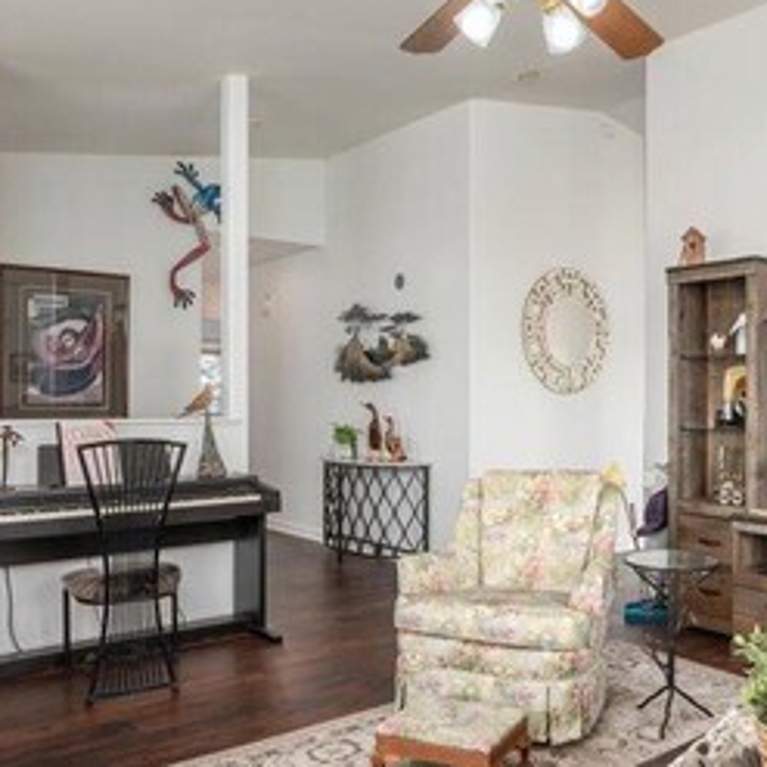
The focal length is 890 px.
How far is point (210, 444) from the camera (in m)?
4.480
